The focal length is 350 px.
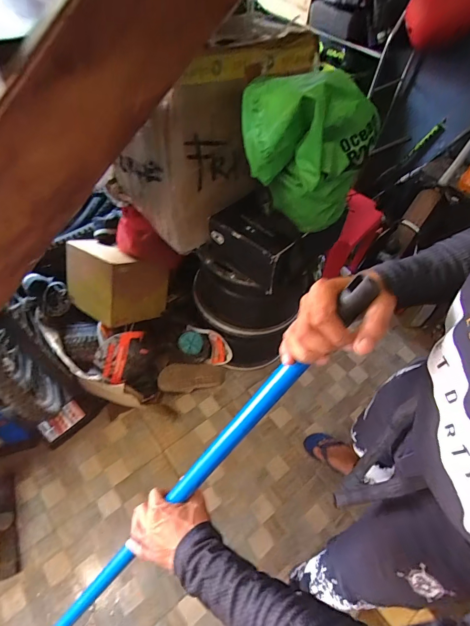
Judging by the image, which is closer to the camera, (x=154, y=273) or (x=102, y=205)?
(x=154, y=273)

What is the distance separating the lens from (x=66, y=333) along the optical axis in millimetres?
1366

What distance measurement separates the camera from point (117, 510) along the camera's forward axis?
1162mm

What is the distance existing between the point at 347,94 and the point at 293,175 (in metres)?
0.193

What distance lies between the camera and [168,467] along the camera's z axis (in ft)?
4.109

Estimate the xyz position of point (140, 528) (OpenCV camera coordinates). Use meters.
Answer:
(-0.135, 0.309, 0.506)

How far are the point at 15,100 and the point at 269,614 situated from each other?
66.9 centimetres

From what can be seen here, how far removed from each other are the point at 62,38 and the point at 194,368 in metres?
1.108

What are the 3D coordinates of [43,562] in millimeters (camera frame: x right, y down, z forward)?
(-581, 756, 1070)

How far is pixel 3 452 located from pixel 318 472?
3.641 ft

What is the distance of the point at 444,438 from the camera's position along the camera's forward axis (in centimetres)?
35.5

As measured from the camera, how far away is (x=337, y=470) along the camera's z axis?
128.7 cm

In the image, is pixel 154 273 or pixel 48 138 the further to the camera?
pixel 154 273

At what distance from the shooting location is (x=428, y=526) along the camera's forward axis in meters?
0.521

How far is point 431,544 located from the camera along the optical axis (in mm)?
507

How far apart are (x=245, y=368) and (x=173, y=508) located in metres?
1.007

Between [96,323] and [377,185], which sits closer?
[96,323]

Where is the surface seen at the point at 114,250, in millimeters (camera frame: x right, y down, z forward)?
(-459, -237, 1346)

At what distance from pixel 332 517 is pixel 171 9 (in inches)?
53.98

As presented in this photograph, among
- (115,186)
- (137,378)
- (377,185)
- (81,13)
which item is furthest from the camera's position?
(377,185)

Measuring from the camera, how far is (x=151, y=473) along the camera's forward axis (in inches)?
48.70

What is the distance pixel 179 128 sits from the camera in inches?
32.02

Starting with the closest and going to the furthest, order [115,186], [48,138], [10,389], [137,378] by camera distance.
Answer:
[48,138], [10,389], [115,186], [137,378]
